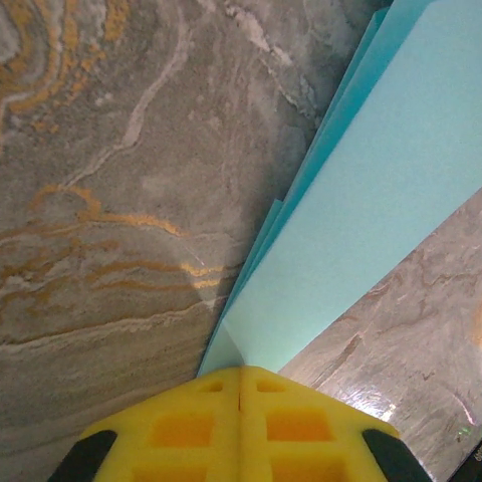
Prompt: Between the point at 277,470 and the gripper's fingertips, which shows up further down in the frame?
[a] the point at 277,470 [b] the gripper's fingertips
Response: a

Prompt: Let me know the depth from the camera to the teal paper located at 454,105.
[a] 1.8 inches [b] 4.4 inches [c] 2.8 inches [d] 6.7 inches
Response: c

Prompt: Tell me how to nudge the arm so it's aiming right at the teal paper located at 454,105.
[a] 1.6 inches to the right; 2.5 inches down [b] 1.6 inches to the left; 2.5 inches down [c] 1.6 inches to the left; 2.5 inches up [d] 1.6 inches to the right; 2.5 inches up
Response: d

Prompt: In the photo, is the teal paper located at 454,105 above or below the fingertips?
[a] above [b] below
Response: a

